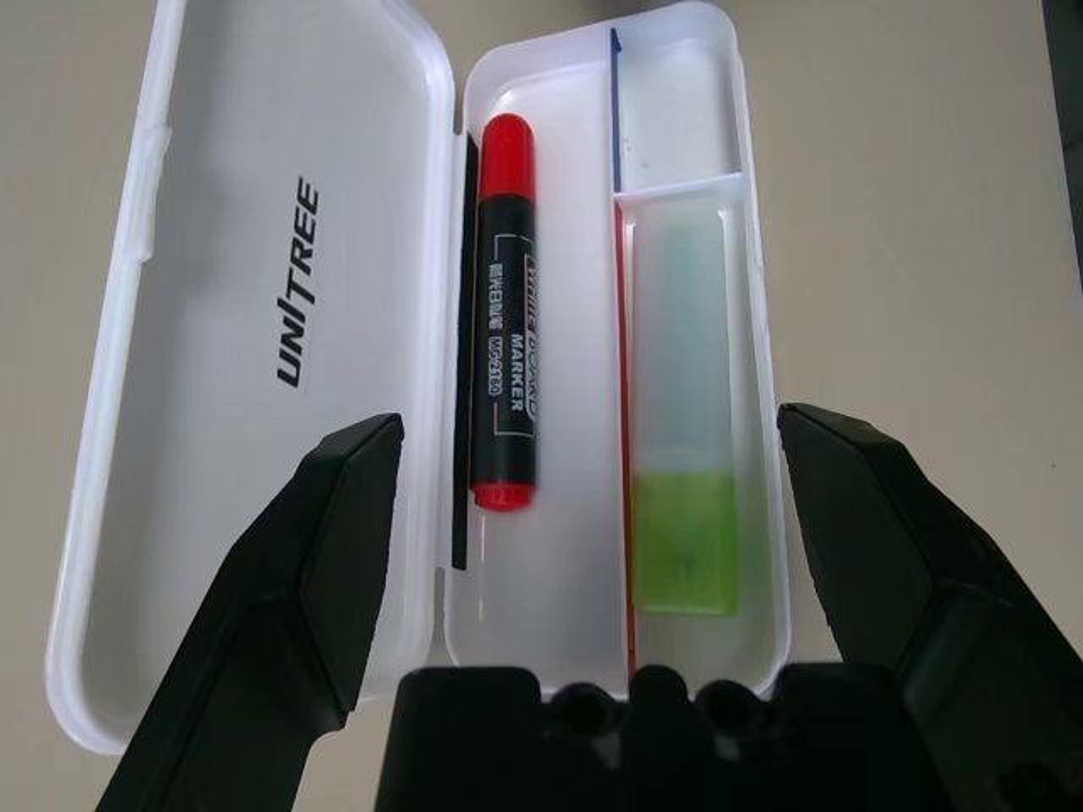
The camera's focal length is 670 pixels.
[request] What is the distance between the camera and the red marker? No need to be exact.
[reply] 0.19 metres.
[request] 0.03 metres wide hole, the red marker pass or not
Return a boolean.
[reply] True
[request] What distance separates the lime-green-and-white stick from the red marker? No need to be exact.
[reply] 0.06 metres.
